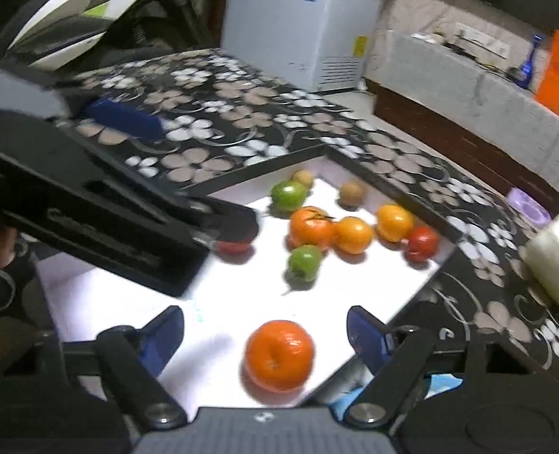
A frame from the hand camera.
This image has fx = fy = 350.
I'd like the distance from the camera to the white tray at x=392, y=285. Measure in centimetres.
Roughly 28.2 cm.
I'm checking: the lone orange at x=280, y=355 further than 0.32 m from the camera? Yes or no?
No.
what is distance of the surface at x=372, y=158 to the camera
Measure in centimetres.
46.0 cm, roughly.
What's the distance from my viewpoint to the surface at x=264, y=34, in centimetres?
187.6 cm.
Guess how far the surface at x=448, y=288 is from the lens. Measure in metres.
The depth is 0.296 m.
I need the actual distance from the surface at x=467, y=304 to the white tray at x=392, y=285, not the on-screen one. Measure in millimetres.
81 mm
